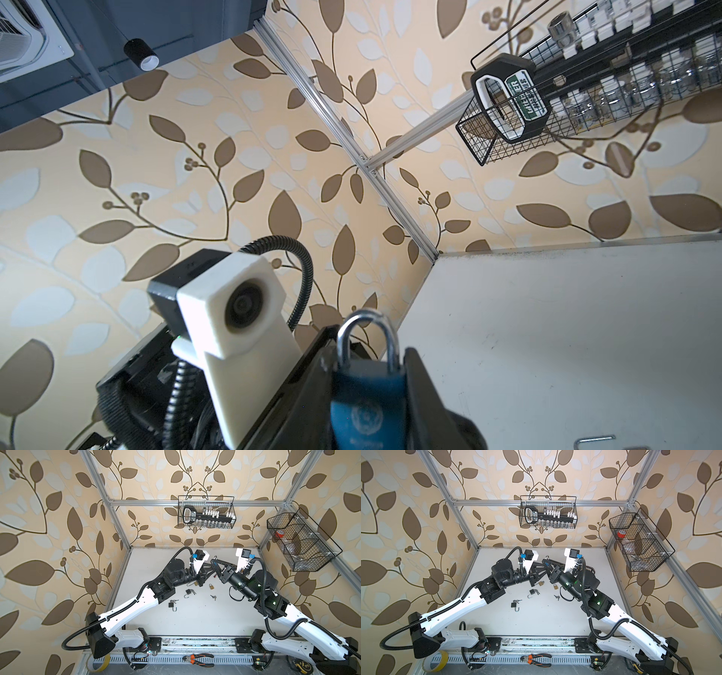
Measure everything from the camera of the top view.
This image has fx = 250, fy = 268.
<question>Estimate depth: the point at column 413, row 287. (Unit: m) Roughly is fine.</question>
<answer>The point at column 413, row 287 lies at roughly 0.96 m from the camera.</answer>
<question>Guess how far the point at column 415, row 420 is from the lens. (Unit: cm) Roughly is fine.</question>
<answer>The range from the camera to the point at column 415, row 420 is 6 cm.</answer>
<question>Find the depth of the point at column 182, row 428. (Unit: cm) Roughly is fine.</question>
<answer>The distance between the lens and the point at column 182, row 428 is 15 cm.</answer>
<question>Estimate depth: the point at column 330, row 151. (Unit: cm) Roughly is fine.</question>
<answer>Relative to the camera, the point at column 330, row 151 sits at a depth of 86 cm.</answer>
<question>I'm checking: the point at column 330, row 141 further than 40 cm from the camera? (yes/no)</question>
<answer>Yes.</answer>
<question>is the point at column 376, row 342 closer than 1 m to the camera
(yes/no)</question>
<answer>Yes.</answer>
